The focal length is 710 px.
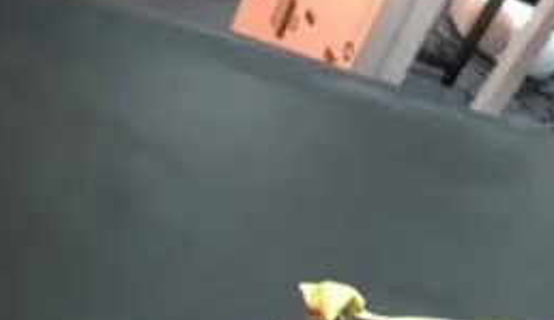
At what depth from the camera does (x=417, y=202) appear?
0.45 metres

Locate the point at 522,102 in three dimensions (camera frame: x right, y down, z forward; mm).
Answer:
(1001, -235, 2831)

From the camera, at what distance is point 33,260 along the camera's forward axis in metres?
0.30

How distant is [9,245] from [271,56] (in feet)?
0.87

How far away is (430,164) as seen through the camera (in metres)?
0.49

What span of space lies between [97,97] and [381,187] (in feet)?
0.59

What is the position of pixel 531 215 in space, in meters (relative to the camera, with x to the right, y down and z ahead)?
(0.181, 0.040, 0.494)

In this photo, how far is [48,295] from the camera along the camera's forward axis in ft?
0.96

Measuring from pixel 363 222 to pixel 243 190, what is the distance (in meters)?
0.07

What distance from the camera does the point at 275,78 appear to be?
0.50 m

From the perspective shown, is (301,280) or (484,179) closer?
(301,280)

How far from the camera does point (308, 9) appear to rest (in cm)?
150.0

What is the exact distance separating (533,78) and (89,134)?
2.86 metres

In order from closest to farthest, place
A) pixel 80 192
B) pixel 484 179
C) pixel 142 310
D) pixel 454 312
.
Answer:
pixel 142 310, pixel 80 192, pixel 454 312, pixel 484 179

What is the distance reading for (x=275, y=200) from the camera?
0.40 meters

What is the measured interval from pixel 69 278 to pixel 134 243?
0.04m

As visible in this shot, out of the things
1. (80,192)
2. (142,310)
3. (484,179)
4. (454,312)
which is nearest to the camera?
(142,310)

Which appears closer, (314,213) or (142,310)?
(142,310)

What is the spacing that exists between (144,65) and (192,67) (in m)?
0.03

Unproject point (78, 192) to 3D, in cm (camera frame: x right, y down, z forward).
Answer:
(-9.5, 1.5, 34.2)

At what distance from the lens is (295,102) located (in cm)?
48.2

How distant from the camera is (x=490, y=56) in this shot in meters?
2.96

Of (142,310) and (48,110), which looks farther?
(48,110)
